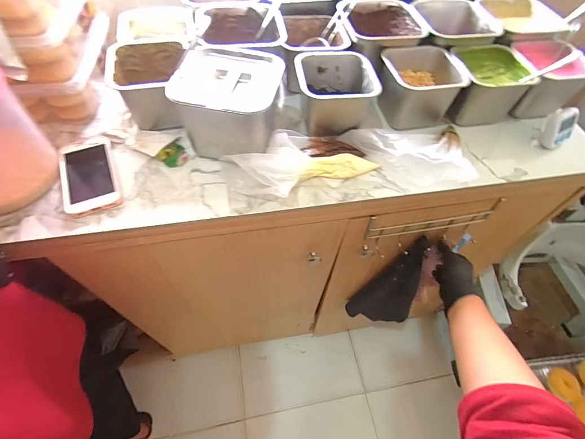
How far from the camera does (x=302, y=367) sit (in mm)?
1054

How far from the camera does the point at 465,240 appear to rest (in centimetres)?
58.9

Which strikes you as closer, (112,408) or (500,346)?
(500,346)

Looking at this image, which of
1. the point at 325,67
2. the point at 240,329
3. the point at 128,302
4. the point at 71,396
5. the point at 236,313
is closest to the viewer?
the point at 71,396

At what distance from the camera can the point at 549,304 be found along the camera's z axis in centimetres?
105.5

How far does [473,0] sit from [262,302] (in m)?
0.754

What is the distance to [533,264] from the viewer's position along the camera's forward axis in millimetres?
1093

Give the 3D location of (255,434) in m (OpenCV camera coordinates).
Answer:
(-0.111, 0.651, 0.949)

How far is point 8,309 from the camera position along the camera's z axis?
369mm

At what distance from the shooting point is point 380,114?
566 mm

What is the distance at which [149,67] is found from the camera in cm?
51.9

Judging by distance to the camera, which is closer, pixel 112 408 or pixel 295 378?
pixel 112 408

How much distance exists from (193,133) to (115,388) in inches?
30.44

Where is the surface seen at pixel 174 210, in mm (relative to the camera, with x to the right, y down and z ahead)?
(-164, -12, 434)

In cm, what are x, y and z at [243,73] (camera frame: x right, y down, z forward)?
(-6.9, -20.9, 44.9)

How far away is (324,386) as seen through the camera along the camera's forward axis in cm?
103.2

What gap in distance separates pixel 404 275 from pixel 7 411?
0.638 metres

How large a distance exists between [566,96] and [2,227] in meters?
0.895

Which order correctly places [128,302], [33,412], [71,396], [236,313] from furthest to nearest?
[236,313] → [128,302] → [71,396] → [33,412]

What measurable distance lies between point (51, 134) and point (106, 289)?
27.4cm

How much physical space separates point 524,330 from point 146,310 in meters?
1.160

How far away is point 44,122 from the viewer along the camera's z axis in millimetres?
502

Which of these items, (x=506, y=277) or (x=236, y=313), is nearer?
(x=236, y=313)
